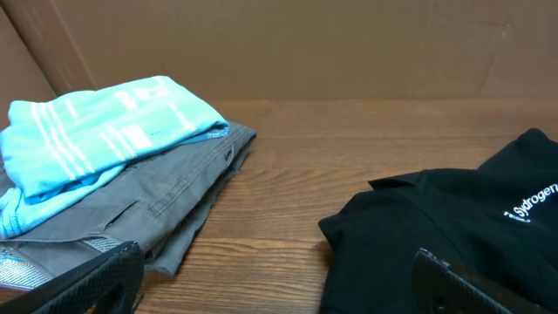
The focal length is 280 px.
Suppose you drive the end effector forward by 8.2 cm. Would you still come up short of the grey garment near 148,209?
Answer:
yes
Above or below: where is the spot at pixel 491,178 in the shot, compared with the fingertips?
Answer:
In the shot, the spot at pixel 491,178 is above the fingertips.
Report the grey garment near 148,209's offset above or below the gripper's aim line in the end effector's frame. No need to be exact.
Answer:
Move the gripper 3 in down.
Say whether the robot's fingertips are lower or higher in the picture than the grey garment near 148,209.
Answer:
The robot's fingertips are lower in the picture.
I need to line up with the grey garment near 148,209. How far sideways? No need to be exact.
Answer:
Should be 4 in to the left.
